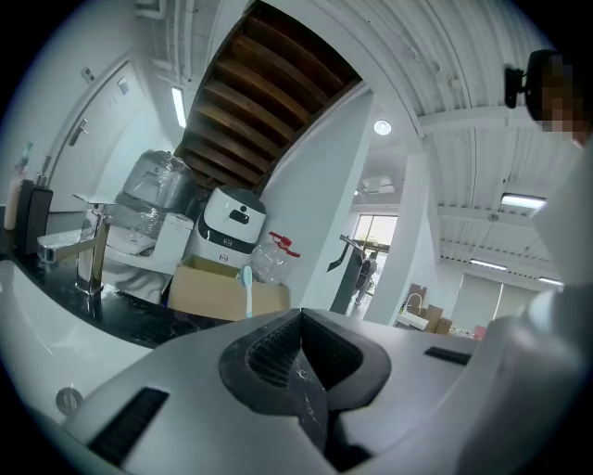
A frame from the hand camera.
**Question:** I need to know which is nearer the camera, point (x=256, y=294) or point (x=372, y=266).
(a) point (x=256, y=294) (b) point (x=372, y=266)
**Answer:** (a) point (x=256, y=294)

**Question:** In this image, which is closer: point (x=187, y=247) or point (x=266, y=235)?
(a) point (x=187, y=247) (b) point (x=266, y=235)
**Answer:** (a) point (x=187, y=247)

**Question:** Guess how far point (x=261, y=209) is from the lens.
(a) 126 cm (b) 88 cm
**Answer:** (a) 126 cm

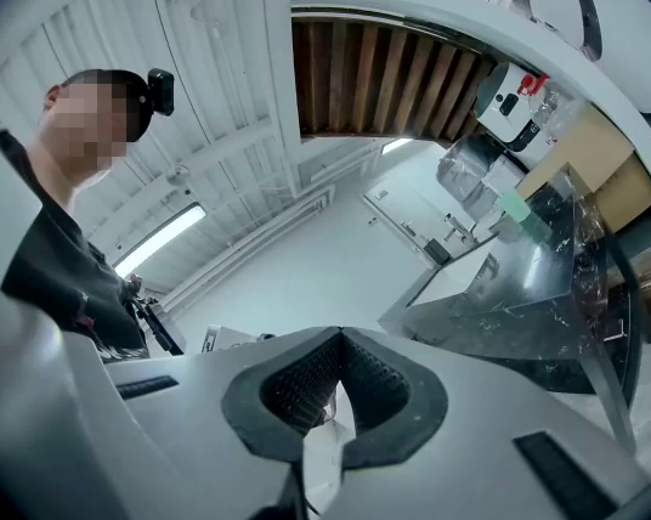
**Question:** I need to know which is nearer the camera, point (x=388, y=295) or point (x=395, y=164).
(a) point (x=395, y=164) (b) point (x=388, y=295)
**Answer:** (b) point (x=388, y=295)

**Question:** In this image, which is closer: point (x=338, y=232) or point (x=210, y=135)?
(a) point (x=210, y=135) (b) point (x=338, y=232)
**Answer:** (a) point (x=210, y=135)

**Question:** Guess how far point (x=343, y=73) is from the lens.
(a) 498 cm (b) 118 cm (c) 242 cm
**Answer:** (b) 118 cm

